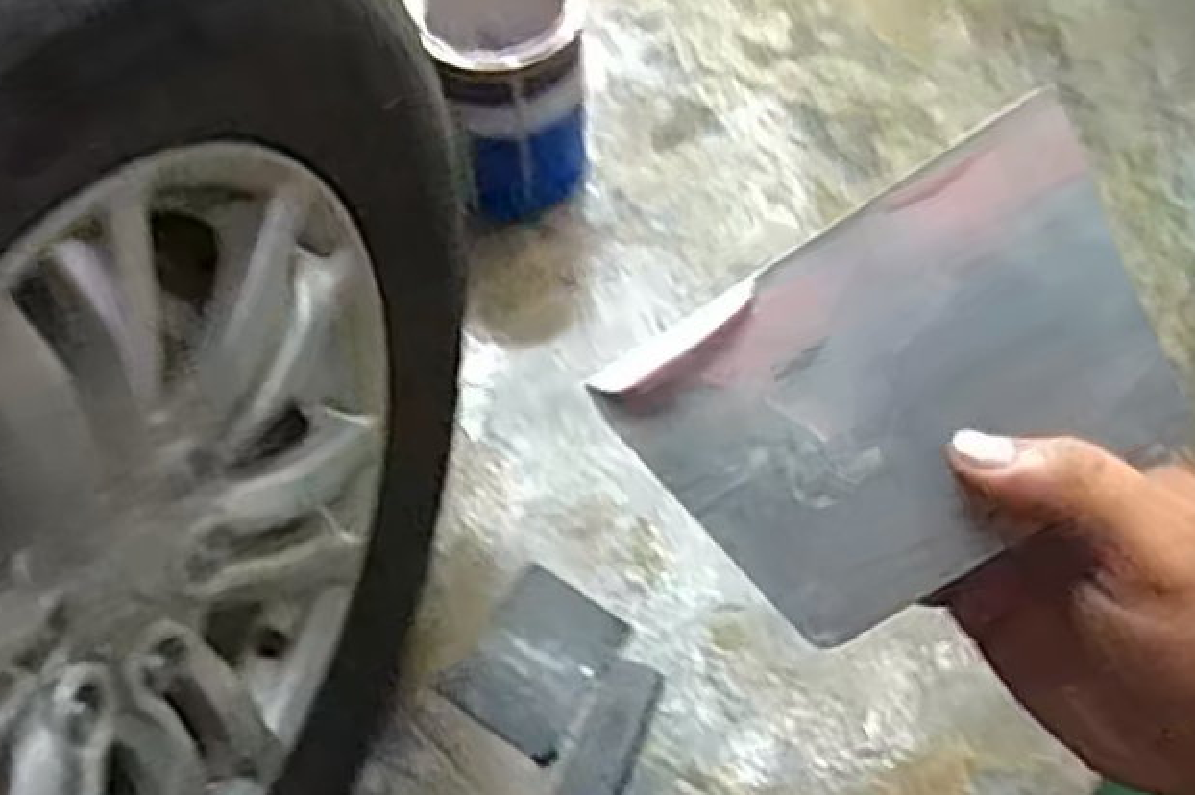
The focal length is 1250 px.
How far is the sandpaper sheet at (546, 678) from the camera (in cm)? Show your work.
Edge pixels: (587, 595), (489, 732)
Actual size ≈ 13.9 cm
Apparent size = √((587 − 489)² + (732 − 595)²) = 168 px
Depth = focal length × actual size / apparent size = 1250 × 13.9 / 168 = 103.4 cm
